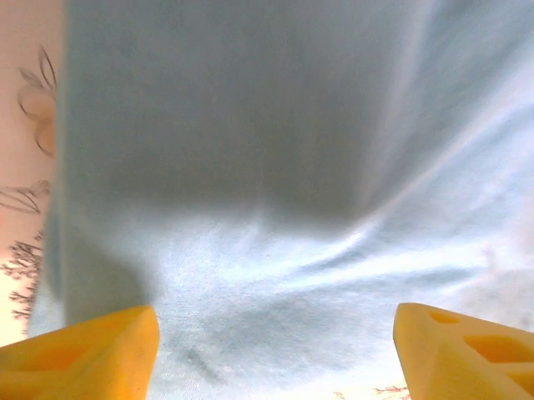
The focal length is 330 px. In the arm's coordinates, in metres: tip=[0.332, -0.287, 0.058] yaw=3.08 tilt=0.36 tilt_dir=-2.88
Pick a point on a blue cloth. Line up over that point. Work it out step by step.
Blue cloth: pixel (284, 170)
Spot straight below the gripper: (246, 266)
Offset right in the picture ~ 0.015 m
Offset up in the picture ~ 0.036 m
Picture right, in the arm's axes = (cos(yaw), sin(yaw)) = (cos(3.08), sin(3.08)) = (-0.998, 0.062)
Picture up, in the arm's axes = (-sin(yaw), cos(yaw)) = (-0.062, -0.998)
Move = offset right * picture right + offset up * picture up = 0.015 * (-0.998, 0.062) + 0.036 * (-0.062, -0.998) = (-0.017, -0.035) m
New position = tip + move = (0.332, -0.287) + (-0.017, -0.035) = (0.315, -0.322) m
Length of the move = sqrt((-0.017)**2 + (-0.035)**2) = 0.039 m
Lined up before the move (within 0.02 m)? 0.039 >= 0.02, so no
